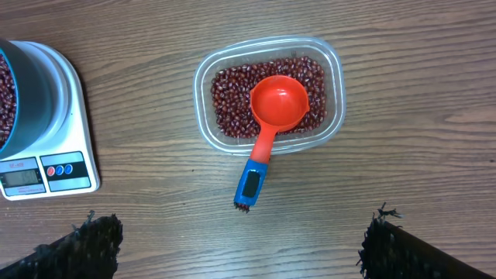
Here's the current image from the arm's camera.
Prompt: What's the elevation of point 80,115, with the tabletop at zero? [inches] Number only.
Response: 0.9

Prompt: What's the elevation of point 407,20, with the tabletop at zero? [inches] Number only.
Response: 0.0

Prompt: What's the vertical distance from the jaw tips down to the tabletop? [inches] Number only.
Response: 9.9

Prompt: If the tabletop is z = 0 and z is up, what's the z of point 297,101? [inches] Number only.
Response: 2.1

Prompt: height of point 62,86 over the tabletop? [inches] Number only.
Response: 1.5

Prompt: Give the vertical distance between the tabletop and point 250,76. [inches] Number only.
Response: 1.3

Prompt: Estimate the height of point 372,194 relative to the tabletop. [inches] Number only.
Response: 0.0

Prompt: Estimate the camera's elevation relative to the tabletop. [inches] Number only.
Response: 13.5

